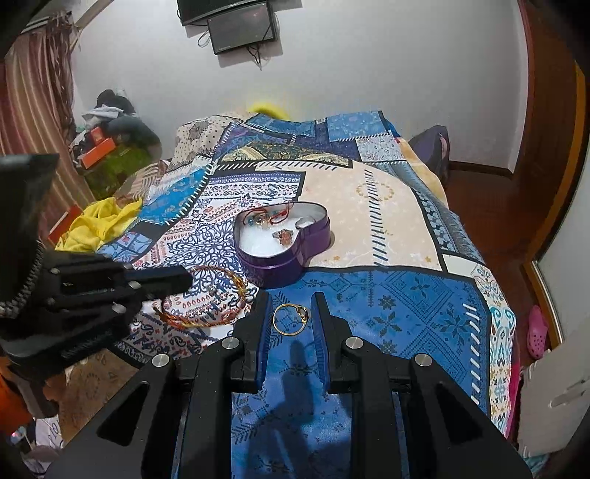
If this photo were cut into a left photo and a right photo, which one, left or right, would the yellow cloth seen at <100, 221> mostly fit into? Left
If a marble started at the yellow cloth seen at <100, 221> and rolled straight toward the left edge of the photo, would it cross the photo's centre line? No
